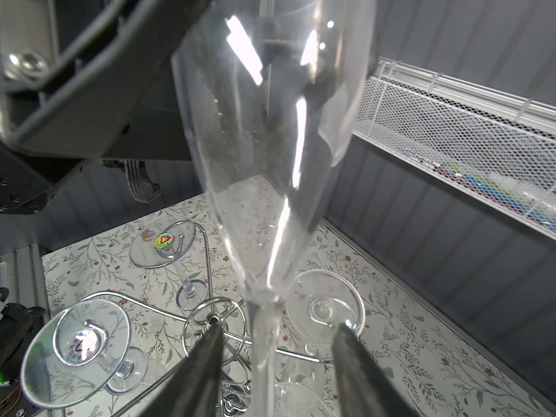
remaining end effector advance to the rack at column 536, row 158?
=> 24.6 cm
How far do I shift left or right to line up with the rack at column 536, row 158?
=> 35.6 cm right
